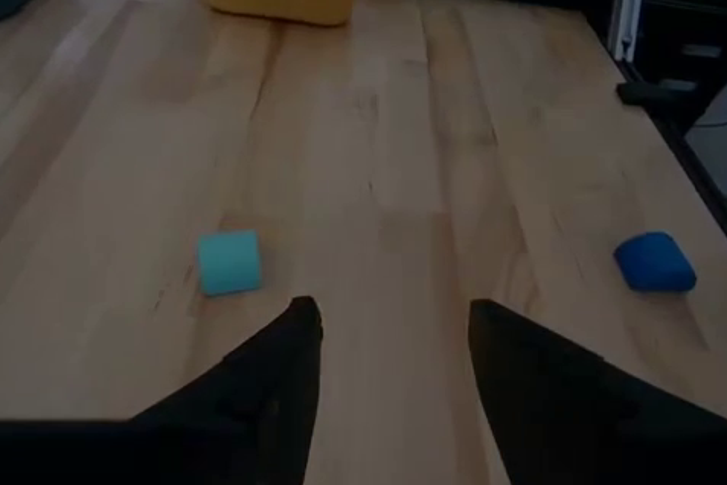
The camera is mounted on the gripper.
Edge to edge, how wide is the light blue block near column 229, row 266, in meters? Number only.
0.030
